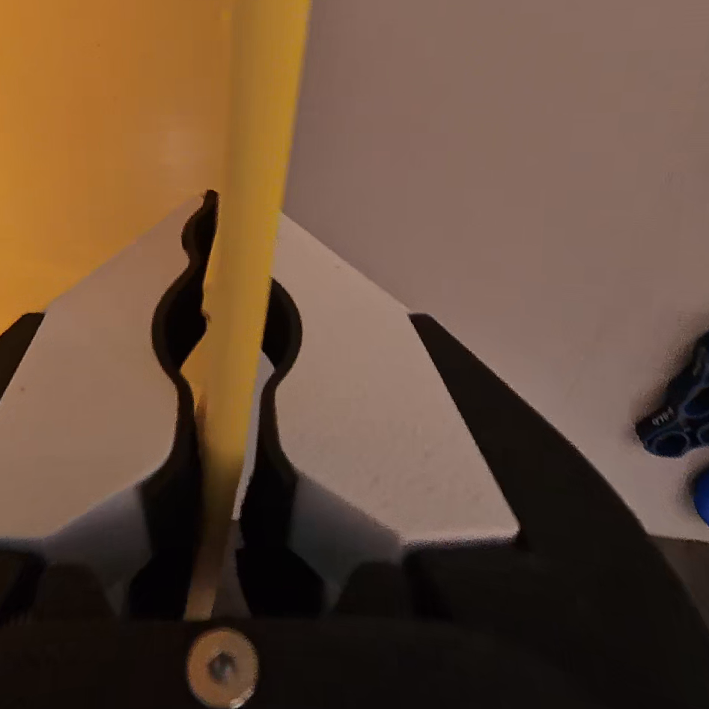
What's the z-distance of the spot at pixel (151, 597) from the camera? [inches] Don't use digits.

four inches

Along the viewing direction, how far away is the spot at pixel (205, 633)? [inches] Don't use digits.

two inches

Let me know the depth of the spot at pixel (386, 382). [inches] Don't use digits.

three inches

